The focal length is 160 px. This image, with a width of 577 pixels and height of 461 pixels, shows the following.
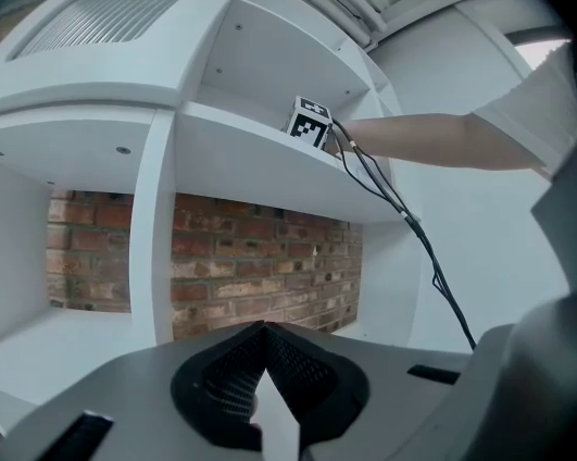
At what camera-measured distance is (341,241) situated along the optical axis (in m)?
0.75

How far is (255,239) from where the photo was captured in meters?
0.48

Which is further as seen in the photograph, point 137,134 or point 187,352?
point 137,134

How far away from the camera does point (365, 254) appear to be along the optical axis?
2.252ft

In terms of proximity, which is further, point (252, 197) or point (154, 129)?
point (252, 197)

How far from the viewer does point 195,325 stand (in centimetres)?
35.8

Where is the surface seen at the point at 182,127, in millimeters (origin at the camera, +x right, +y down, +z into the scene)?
(-93, -96, 118)

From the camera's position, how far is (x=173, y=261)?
339 millimetres

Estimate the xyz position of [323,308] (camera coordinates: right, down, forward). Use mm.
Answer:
(155, 332, 664)

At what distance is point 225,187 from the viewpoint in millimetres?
288

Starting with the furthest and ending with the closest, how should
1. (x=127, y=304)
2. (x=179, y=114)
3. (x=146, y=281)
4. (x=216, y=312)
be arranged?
(x=216, y=312) → (x=127, y=304) → (x=179, y=114) → (x=146, y=281)

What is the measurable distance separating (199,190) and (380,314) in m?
0.77

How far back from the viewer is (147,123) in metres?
0.08

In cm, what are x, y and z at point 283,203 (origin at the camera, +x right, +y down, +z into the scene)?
(-1.3, -6.7, 40.8)

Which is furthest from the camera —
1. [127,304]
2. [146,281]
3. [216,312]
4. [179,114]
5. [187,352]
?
[216,312]

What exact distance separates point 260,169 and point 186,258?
301mm

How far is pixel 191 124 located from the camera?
116mm

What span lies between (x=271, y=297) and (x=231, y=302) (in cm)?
13.3

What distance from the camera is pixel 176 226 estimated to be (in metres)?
0.35

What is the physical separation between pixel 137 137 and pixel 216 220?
33.0 centimetres

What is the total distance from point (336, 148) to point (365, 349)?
1.034 ft

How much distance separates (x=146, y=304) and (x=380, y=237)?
2.402ft

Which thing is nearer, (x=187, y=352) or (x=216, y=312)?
(x=187, y=352)
